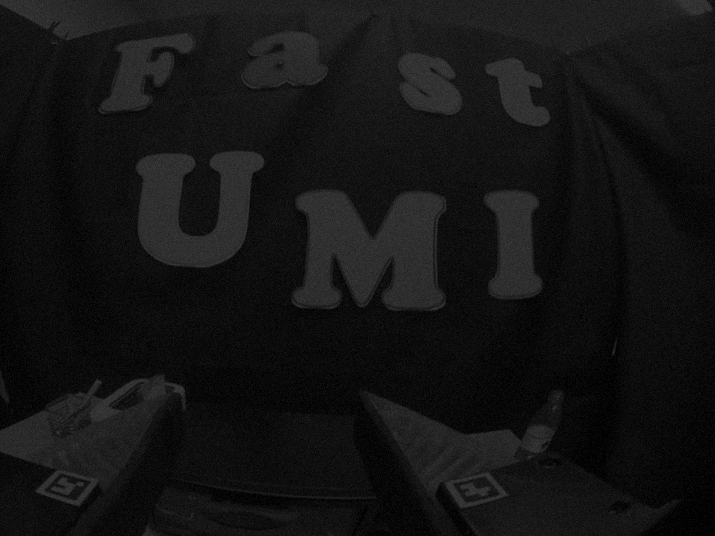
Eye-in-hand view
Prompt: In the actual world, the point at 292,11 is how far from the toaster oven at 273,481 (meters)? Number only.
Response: 1.272

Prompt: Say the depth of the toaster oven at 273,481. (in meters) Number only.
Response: 0.336

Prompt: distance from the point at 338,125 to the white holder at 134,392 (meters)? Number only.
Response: 0.816

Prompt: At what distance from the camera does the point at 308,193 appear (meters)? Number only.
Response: 0.785

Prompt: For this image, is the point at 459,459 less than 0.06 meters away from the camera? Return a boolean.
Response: False

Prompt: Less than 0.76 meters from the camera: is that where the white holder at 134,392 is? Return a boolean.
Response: True

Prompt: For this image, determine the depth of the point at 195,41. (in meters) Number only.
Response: 0.743

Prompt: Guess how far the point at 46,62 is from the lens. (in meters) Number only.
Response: 0.611

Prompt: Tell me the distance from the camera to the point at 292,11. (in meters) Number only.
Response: 0.797

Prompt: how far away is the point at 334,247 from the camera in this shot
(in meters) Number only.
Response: 0.790

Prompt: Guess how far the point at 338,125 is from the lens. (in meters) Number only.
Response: 0.801

